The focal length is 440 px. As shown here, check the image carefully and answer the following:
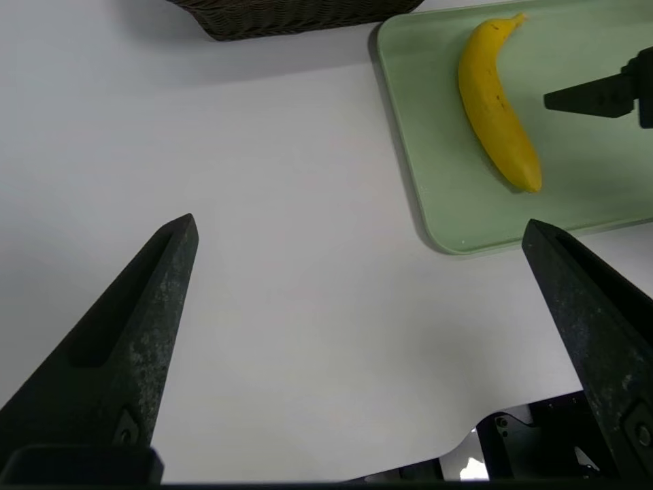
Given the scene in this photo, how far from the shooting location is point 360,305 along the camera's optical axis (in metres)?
0.403

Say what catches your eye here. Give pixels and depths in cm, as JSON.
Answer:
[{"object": "banana", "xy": [496, 111], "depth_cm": 41.9}]

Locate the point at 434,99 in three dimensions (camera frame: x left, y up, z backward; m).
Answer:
(-0.114, 0.152, -0.460)

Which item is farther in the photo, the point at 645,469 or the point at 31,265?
the point at 31,265

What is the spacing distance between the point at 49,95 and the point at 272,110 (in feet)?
0.731

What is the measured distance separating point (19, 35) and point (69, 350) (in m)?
0.522

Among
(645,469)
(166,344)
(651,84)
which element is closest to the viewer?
(645,469)

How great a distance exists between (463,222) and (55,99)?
1.391 feet

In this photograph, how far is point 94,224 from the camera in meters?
0.407

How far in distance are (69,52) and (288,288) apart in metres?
0.336

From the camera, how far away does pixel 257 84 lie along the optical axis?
1.493 feet

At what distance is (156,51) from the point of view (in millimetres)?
458

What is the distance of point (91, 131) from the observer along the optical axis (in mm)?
431

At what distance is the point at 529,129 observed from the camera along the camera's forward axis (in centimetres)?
45.9

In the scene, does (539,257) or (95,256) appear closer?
(539,257)

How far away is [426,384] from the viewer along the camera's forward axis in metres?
0.388

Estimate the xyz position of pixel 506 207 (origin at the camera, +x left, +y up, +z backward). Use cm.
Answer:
(-17.9, 3.7, -43.5)

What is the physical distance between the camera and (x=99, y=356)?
7.6 cm
